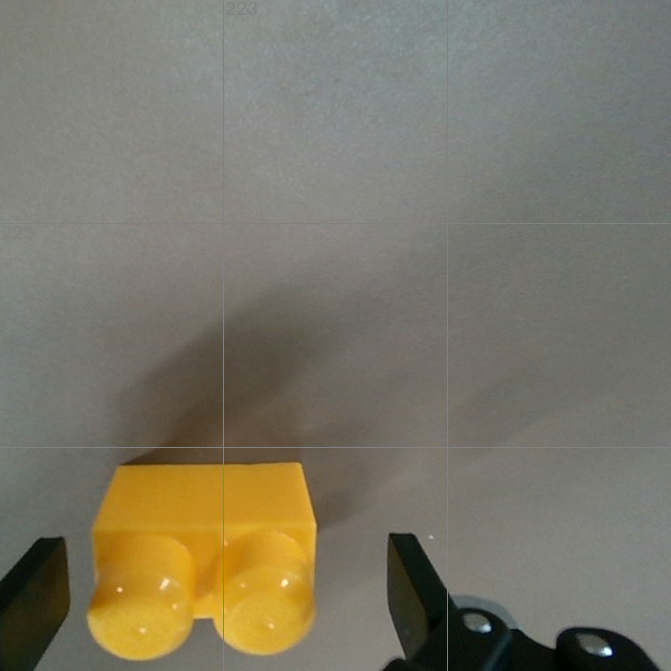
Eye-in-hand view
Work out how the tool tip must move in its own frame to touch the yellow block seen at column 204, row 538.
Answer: Go 0.3 inches to the left, 0.3 inches up and 0.5 inches back.
